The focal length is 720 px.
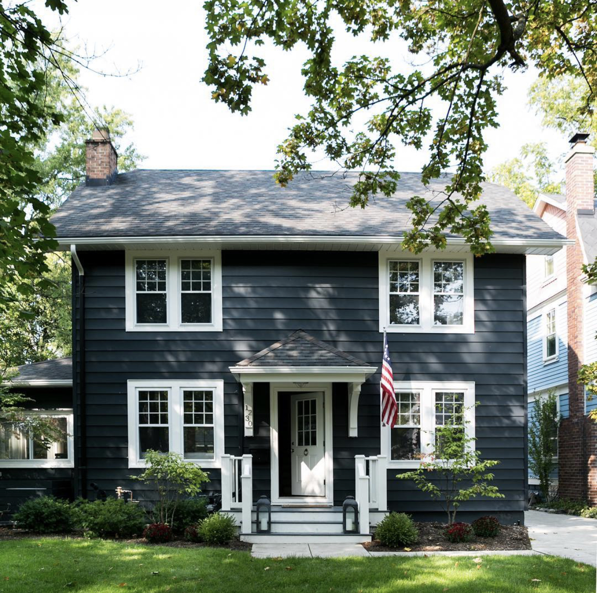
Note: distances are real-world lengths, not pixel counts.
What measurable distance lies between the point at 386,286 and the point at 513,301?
2401mm

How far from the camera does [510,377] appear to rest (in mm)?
13352

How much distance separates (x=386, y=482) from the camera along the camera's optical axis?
40.0 feet

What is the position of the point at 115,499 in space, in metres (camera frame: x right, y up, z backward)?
(-3.17, -3.51, -12.42)

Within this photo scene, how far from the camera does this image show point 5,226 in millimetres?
5566

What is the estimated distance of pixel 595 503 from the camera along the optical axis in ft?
54.5

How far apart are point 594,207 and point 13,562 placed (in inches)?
623

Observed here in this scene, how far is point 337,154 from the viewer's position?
27.2 ft

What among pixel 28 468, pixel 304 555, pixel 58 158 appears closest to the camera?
pixel 304 555

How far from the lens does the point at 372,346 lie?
43.5 ft

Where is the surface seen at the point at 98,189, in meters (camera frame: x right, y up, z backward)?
(-4.18, 2.24, -15.04)

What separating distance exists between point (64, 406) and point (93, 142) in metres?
5.47

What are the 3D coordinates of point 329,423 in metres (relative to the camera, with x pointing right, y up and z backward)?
(0.57, -2.29, -12.98)

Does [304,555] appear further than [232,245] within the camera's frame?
No

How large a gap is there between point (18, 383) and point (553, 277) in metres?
14.7

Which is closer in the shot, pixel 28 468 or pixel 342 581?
pixel 342 581

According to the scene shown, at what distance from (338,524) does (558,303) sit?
455 inches

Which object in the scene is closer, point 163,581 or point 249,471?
point 163,581

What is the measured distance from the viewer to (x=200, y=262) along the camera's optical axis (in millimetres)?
13320

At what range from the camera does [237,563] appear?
29.7ft

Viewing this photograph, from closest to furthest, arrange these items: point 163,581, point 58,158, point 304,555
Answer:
point 163,581, point 304,555, point 58,158

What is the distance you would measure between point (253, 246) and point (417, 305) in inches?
129

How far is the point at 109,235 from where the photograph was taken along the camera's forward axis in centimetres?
1268
